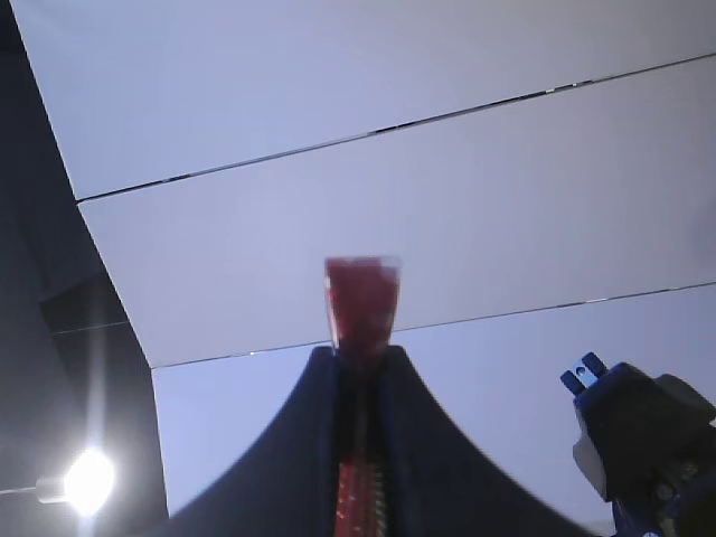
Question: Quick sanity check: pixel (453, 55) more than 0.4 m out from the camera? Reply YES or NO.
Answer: YES

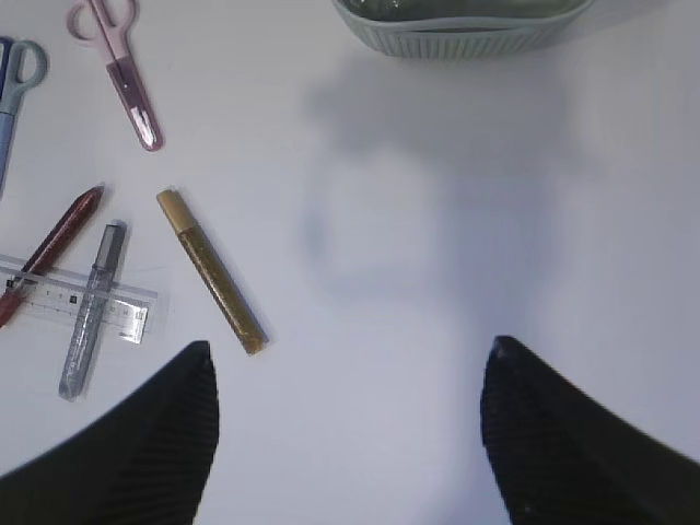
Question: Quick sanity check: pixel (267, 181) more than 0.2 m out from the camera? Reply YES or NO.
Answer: YES

